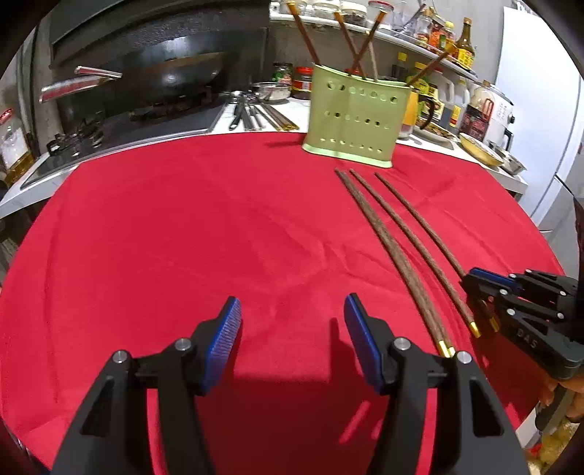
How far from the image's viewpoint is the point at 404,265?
179 mm

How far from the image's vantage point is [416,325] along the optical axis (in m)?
0.14

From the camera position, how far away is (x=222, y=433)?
0.09m

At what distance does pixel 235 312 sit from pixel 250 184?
16.9 cm

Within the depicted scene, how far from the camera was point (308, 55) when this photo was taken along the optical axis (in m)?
0.56

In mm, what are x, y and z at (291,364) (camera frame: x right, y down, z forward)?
(0, 72, 125)

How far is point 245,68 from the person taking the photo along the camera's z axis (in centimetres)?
56.2

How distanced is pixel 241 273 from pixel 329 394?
0.349ft

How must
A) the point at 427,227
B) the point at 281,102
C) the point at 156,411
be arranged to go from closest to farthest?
the point at 156,411
the point at 427,227
the point at 281,102

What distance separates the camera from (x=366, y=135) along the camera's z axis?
0.28m

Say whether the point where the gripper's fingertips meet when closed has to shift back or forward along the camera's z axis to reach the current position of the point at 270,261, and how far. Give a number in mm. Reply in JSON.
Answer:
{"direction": "forward", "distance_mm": 46}

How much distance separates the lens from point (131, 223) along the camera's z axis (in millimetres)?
192

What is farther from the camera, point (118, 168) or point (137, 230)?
point (118, 168)

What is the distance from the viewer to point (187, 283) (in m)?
0.16

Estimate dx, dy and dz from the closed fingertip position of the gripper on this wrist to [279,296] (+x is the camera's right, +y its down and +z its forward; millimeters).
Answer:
(-8, 1, 26)

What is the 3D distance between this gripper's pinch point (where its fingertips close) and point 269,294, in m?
0.03

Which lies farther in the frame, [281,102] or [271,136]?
[281,102]

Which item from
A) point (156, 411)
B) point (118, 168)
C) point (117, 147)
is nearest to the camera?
point (156, 411)

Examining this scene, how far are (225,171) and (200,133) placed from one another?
17.5 cm

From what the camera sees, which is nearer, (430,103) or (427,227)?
(427,227)

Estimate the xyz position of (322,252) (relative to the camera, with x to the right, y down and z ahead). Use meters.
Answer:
(0.026, 0.005, 0.187)

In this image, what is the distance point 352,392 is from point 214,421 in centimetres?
8.5

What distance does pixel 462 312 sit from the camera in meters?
0.15

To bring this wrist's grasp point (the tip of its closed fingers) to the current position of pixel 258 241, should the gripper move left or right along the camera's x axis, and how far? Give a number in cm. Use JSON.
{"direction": "left", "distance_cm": 2.8}

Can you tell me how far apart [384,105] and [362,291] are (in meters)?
0.25

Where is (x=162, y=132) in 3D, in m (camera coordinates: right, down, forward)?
(-0.258, -0.227, 0.356)

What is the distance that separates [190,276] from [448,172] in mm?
457
